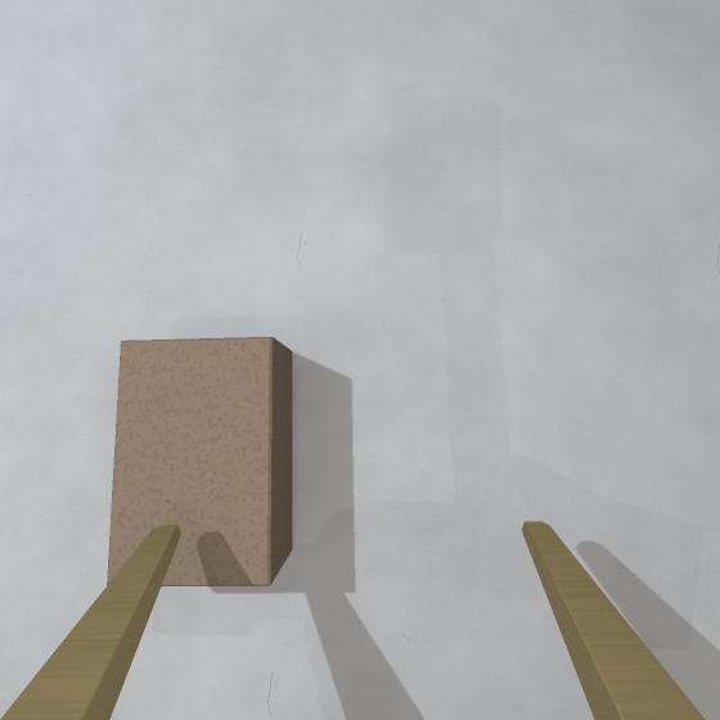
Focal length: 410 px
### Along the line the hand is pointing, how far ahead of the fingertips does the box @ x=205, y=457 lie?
The box @ x=205, y=457: 19 millimeters.

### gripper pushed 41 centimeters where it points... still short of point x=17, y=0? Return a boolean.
false

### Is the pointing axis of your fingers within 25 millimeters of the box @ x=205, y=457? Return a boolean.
false

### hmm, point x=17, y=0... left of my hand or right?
My answer: left.

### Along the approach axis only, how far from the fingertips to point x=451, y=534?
Point x=451, y=534: 24 millimeters.

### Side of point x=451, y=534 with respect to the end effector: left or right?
Hmm, right.

